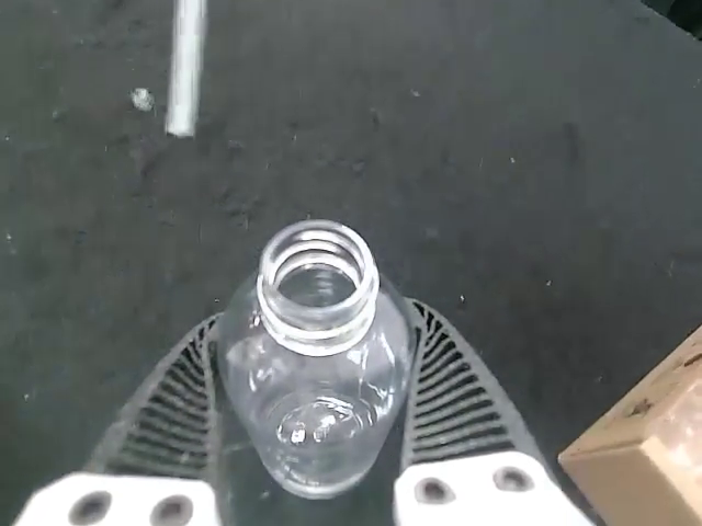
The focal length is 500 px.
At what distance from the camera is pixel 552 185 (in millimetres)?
264

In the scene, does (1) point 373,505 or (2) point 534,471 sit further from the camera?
(1) point 373,505

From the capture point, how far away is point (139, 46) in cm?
26.9

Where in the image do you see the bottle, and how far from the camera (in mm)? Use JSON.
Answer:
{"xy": [315, 396], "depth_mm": 112}

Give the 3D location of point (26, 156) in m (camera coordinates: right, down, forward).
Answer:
(-0.146, -0.046, 0.230)

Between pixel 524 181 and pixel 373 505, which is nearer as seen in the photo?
pixel 373 505

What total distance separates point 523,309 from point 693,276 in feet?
0.315

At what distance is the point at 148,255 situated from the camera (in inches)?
8.52

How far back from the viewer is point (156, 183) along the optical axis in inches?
9.18

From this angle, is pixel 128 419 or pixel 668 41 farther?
pixel 668 41

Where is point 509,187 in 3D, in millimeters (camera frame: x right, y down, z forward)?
(86, -36, 260)

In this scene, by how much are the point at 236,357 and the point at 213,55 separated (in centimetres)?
21.2

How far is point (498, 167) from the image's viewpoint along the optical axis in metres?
0.265

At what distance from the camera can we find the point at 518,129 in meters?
0.278

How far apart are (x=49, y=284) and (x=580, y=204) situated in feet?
0.830

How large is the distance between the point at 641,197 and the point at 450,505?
25.0cm

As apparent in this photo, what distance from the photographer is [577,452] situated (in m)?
0.191

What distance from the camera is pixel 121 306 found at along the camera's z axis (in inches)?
8.06
